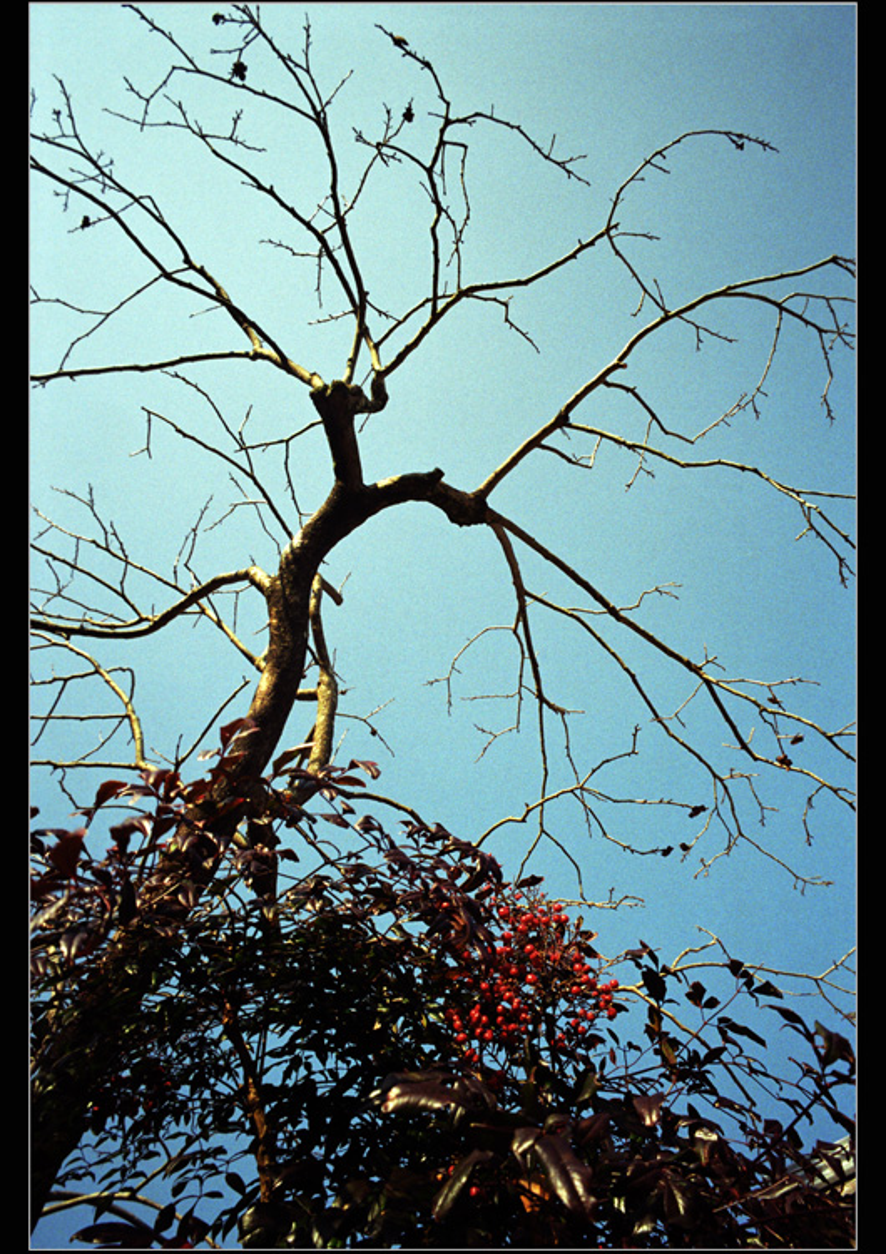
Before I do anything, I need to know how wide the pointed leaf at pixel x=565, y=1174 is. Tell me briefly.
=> I'd say 2.7cm.
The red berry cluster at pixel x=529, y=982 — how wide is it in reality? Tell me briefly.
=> Something like 17.0cm.
